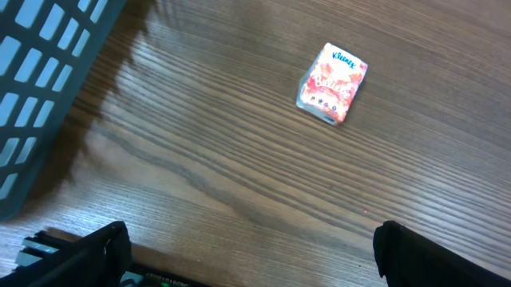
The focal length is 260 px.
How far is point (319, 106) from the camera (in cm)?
27.4
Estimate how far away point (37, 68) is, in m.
0.197
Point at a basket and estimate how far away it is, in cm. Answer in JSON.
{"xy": [40, 72], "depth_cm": 20.3}
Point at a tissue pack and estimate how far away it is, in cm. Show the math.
Position in the image: (333, 84)
Endpoints: (314, 115), (346, 51)
Span in pixels = √((346 − 314)² + (115 − 51)²) = 72 px
True span ≈ 7.5 cm
Distance from the camera = focal length × true span / span in pixels = 260 × 7.5 / 72 = 27.1 cm
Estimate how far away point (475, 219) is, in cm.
31.8
